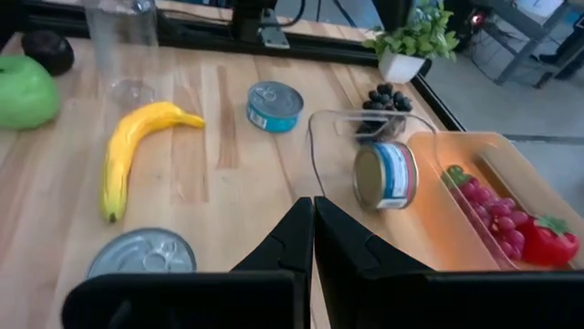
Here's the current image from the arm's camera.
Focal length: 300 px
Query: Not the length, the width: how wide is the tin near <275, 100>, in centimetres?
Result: 7.8 centimetres
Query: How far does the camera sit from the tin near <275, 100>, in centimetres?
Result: 44.7 centimetres
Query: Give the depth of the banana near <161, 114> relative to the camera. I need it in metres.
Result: 0.378 metres
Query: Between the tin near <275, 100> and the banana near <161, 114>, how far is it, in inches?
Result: 6.3 inches
